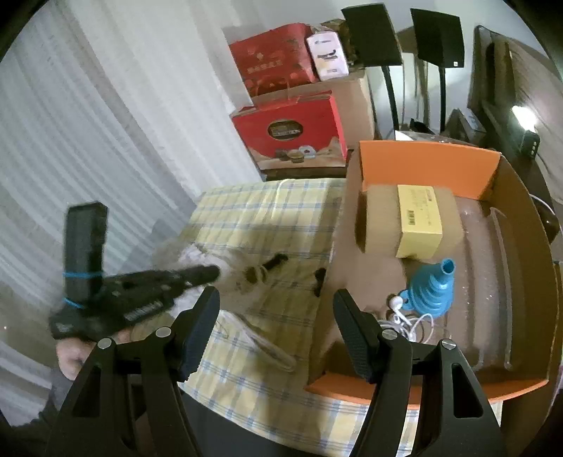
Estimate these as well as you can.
[INFO] the surface at (187, 76) to the surface at (394, 365) dist: 59.9 cm
[INFO] far object the surface at (280, 89) vs the surface at (367, 262): the surface at (280, 89)
[INFO] closest to lens, the surface at (394, 365) or the surface at (342, 191): the surface at (394, 365)
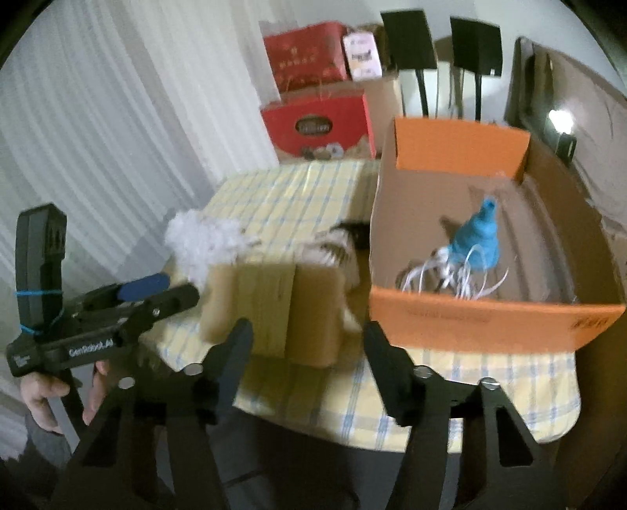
[INFO] the surface at (194, 241) to the surface at (306, 228) dist: 14.9 cm
[INFO] far object the surface at (137, 293) vs the surface at (194, 241): the surface at (194, 241)
[INFO] closest to lens, the surface at (492, 218) or the surface at (233, 76): the surface at (492, 218)
